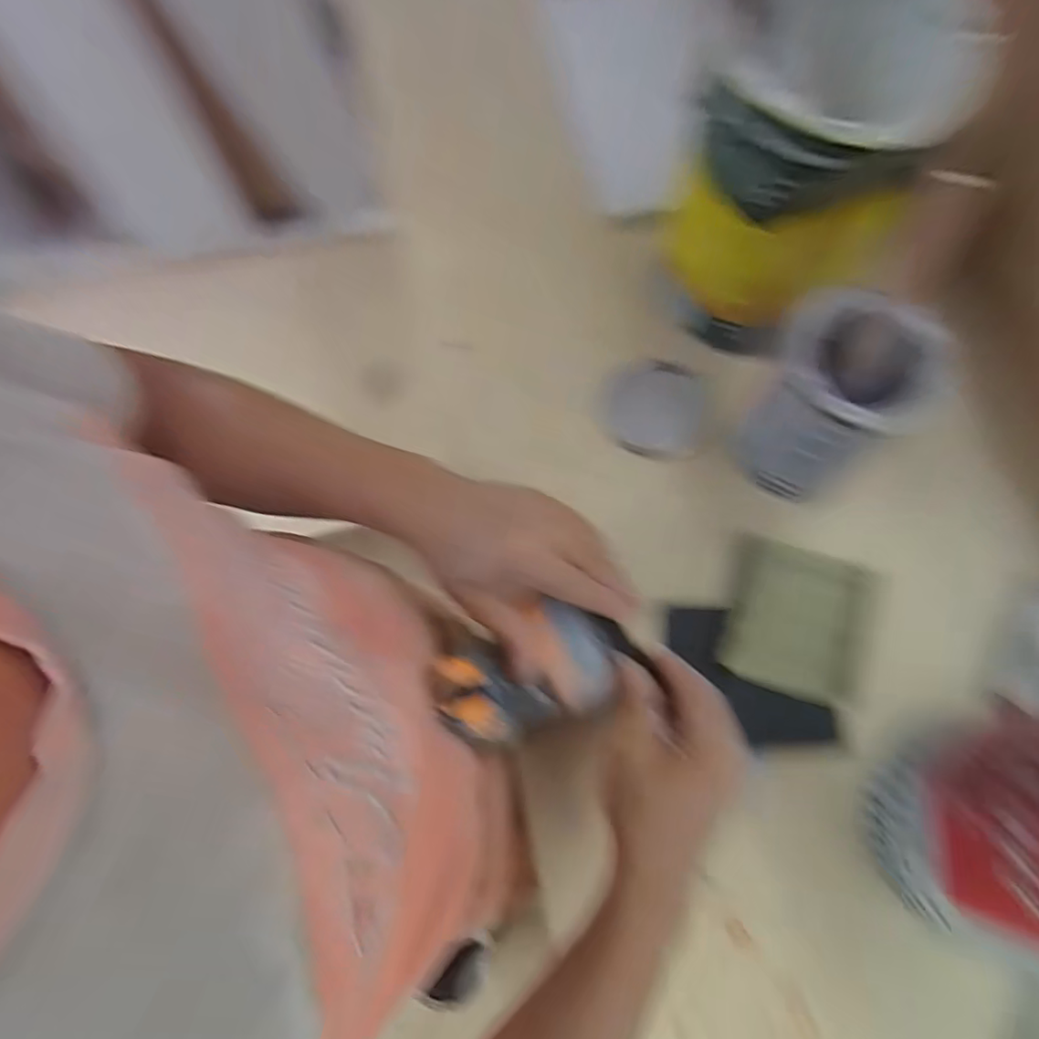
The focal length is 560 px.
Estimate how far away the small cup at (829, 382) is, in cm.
42.3
